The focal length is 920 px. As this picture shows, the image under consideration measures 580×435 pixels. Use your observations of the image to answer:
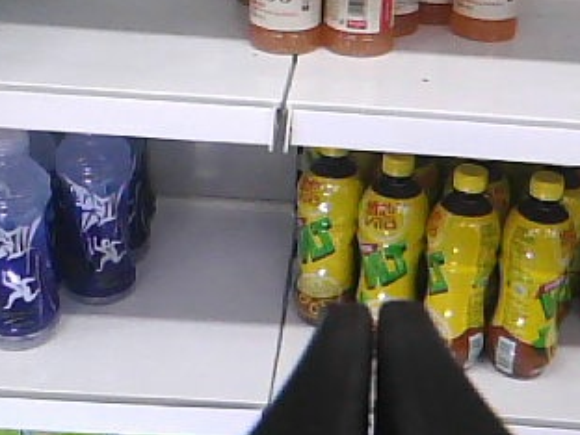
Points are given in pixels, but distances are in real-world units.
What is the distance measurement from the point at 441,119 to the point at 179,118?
0.202 m

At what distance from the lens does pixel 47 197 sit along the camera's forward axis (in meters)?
0.876

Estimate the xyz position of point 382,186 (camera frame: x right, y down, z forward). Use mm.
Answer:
(85, -28, 853)

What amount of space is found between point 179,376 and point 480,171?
1.122 ft

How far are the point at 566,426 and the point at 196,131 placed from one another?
43.4 cm

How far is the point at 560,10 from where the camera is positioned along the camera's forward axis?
94.1cm

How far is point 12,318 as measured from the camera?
906 mm

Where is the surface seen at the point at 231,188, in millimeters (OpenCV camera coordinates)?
(-73, -36, 1161)

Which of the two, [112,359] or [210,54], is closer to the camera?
[210,54]

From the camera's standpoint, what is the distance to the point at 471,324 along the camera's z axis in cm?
87.4

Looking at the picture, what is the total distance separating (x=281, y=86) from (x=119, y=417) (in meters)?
0.346

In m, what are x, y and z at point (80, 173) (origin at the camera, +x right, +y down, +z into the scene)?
(-0.200, -0.043, 0.907)

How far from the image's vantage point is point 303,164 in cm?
92.9

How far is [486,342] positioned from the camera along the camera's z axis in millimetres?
920

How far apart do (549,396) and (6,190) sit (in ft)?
1.755

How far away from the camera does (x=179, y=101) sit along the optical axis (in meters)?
0.713

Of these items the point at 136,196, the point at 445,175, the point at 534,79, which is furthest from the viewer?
the point at 136,196

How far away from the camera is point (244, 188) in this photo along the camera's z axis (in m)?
1.160

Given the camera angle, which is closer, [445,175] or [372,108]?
[372,108]

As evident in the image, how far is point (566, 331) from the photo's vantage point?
0.952 meters

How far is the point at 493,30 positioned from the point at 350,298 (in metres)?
0.307

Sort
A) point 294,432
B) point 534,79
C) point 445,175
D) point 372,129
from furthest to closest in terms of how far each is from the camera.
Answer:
point 445,175 → point 534,79 → point 372,129 → point 294,432

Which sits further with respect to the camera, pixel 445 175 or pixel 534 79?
pixel 445 175
